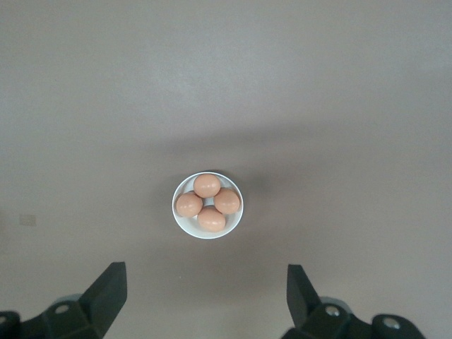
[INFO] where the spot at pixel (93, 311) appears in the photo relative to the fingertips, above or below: below
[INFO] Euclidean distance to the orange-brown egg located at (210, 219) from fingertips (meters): 0.29
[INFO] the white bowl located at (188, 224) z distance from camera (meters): 0.48
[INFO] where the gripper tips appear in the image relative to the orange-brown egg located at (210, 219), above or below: below
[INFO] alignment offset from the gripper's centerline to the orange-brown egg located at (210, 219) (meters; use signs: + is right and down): [-0.01, 0.06]
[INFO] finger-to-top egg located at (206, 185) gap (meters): 0.29
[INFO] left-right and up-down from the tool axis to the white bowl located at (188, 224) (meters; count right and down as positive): [-0.05, 0.07]
